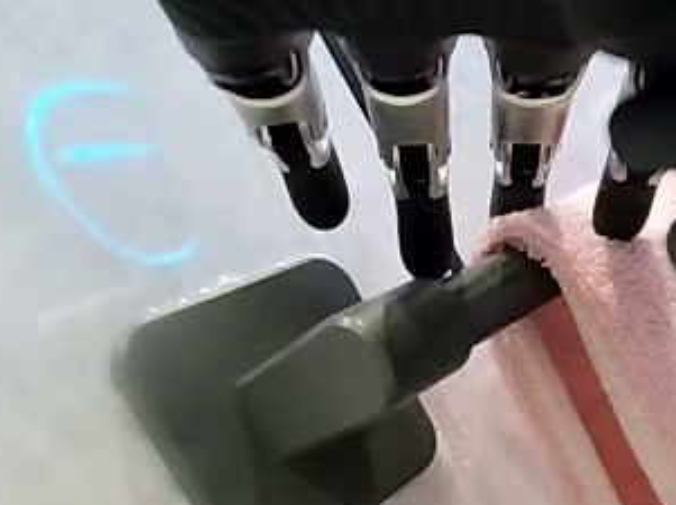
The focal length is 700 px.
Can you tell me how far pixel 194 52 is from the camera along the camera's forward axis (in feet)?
0.353

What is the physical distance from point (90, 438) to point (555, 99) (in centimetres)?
12.4

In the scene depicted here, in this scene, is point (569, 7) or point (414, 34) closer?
point (569, 7)

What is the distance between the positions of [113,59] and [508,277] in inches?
4.94

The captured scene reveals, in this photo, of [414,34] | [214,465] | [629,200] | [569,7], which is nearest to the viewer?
[569,7]

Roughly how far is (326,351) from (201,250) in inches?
2.46

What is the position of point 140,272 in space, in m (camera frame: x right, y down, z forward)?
(-0.047, 0.006, 0.191)

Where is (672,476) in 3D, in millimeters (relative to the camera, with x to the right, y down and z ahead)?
(78, 52, 149)

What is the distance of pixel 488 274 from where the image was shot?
15.7 centimetres

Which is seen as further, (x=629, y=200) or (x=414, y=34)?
(x=629, y=200)

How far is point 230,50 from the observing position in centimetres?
10.2

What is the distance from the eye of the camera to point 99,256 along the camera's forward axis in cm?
18.9

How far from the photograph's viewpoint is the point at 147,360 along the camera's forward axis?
0.179m

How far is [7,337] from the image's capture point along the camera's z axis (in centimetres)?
17.3

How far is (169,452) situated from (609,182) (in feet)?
0.386

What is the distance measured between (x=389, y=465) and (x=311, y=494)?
0.078 feet

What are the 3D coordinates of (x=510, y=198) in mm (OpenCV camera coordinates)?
(38, -12, 153)

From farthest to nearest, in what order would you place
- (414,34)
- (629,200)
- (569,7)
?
(629,200) → (414,34) → (569,7)

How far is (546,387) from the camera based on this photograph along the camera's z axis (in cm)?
16.9

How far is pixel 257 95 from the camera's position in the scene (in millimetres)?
119

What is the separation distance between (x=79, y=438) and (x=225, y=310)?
4.5 cm

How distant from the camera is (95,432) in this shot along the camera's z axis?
170 millimetres
